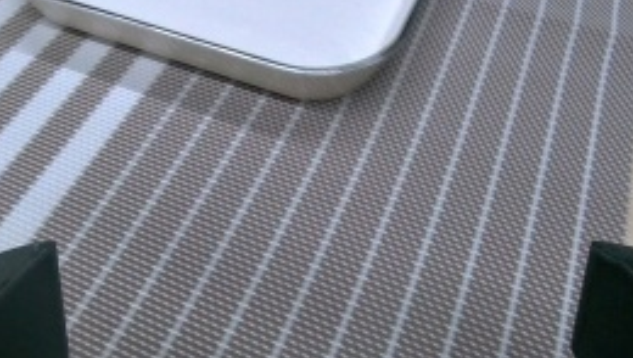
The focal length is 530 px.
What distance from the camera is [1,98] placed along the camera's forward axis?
17.1cm

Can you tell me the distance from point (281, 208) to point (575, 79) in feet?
0.372

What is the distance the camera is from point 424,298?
138mm

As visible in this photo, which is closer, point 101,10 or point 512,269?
point 512,269

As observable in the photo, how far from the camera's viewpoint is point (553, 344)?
0.133 metres

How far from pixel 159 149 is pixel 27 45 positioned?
72 millimetres

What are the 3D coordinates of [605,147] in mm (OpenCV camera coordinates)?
(89, -9, 173)

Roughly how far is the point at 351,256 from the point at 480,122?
0.066 metres

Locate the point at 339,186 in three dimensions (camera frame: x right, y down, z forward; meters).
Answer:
(0.006, 0.002, 0.157)

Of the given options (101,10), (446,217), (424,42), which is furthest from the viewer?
(424,42)

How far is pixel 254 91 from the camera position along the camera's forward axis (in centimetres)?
17.8

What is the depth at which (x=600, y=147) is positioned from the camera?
6.80 inches

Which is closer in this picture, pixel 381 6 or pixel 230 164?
pixel 230 164

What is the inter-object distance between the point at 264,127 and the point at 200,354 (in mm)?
75

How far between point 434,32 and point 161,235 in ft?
0.403

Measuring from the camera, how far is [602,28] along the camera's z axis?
207mm

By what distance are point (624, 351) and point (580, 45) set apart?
0.492ft

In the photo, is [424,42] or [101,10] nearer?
[101,10]

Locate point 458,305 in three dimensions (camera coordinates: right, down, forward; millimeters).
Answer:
(36, 33, 138)

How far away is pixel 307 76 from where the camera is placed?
161mm

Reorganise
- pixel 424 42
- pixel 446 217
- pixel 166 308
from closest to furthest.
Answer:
pixel 166 308
pixel 446 217
pixel 424 42

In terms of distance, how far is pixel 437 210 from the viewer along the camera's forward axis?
0.507 feet

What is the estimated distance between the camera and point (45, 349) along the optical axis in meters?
0.073
